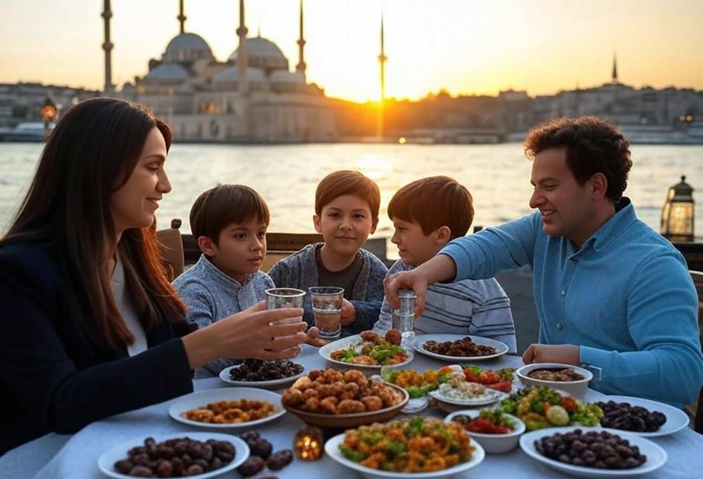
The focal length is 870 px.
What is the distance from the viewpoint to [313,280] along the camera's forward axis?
275 centimetres

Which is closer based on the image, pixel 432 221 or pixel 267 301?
pixel 267 301

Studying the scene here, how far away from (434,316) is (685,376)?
73 cm

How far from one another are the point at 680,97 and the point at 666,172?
1079cm

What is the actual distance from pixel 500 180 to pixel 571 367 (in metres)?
41.1

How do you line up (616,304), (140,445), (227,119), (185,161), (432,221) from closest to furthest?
(140,445) < (616,304) < (432,221) < (185,161) < (227,119)

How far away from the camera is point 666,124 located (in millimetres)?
37344

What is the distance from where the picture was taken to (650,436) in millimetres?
1357

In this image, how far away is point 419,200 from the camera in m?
2.41

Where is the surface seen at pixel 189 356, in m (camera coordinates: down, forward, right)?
(0.19, 1.43, -0.27)

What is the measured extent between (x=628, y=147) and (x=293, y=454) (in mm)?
1183

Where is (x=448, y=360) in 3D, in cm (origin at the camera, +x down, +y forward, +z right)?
(25, 182, 20)

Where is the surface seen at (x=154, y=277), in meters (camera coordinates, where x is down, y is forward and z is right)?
(0.08, 1.83, -0.41)

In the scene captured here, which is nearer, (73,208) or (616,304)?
(73,208)

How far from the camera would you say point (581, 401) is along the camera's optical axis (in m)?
1.42

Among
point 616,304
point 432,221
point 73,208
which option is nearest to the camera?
point 73,208

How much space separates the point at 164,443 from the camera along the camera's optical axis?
1.24 metres

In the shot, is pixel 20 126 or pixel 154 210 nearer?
pixel 154 210

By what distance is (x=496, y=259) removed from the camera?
2.21 metres

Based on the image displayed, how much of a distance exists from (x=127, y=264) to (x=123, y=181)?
0.77 ft

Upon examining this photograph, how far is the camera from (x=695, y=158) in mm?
55875

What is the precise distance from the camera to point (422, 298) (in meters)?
1.93

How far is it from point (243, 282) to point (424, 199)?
55cm
